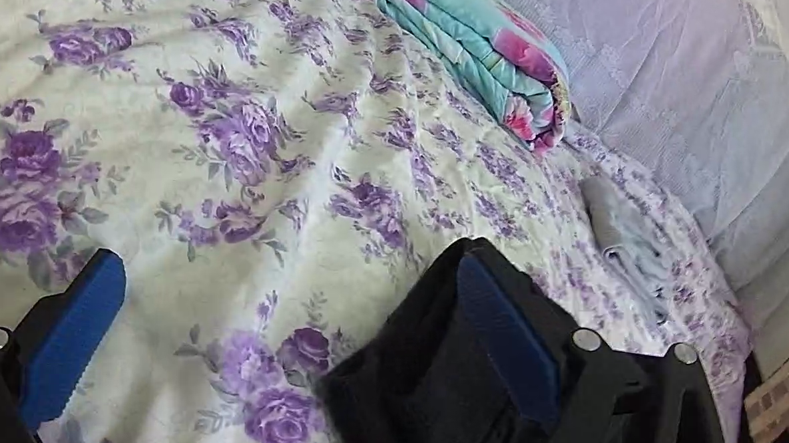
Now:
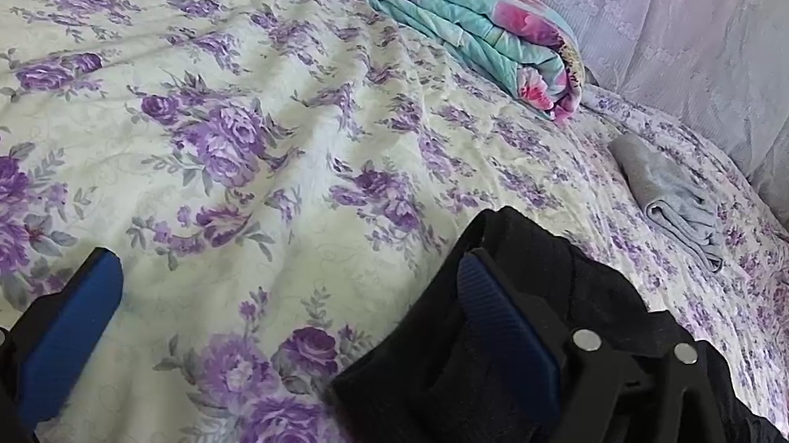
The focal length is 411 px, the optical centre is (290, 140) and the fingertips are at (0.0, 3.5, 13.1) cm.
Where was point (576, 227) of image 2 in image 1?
[537, 261]
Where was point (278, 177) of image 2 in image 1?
[289, 184]
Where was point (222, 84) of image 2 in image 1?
[240, 76]
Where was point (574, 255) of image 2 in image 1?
[533, 287]
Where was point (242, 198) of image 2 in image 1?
[254, 197]
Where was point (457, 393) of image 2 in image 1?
[426, 397]
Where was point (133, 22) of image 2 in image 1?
out of view
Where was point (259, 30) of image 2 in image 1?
[276, 22]
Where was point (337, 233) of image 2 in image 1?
[334, 242]
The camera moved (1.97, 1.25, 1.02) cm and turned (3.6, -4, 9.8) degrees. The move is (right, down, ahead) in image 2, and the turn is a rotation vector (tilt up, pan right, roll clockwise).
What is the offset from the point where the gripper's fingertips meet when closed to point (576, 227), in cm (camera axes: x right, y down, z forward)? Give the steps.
In image 1: (537, 261)
Lens distortion: too large to triangulate
Depth by eye ~ 23.7 cm
Right of the camera ~ 20.5 cm
Down from the camera ~ 6.2 cm
From the fingertips = (right, down, depth) - fingertips = (20.5, 6.2, 23.7) - (0.0, 3.5, 13.1) = (20.5, 2.7, 10.6) cm
Is that point where the fingertips would close? no
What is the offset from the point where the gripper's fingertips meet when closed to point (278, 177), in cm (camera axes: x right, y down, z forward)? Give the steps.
In image 1: (289, 184)
Lens distortion: small
Corrected for the turn = (289, 184) rotated by (-3.6, 4, -9.8) degrees = (328, 207)
Disparity in x = 328 - 278 = 50 px
Pixels from centre = 328 - 290 = 38 px
Depth = (focal length * move right - pixels from centre * move ahead) / disparity = (411 * 1.97 - 38 * 1.02) / 50 = (809.67 - 38.76) / 50 = 770.91 / 50 = 15.4 cm
Right of the camera = (x - centre x) * depth / focal length = (278 - 290) * 15.4 / 411 = -0.4 cm
Down from the camera = (y - centre y) * depth / focal length = (177 - 140) * 15.4 / 411 = 1.4 cm
From the fingertips = (right, down, depth) - fingertips = (-0.4, 1.4, 15.4) - (0.0, 3.5, 13.1) = (-0.4, -2.1, 2.3) cm
Is that point where the fingertips would close? no
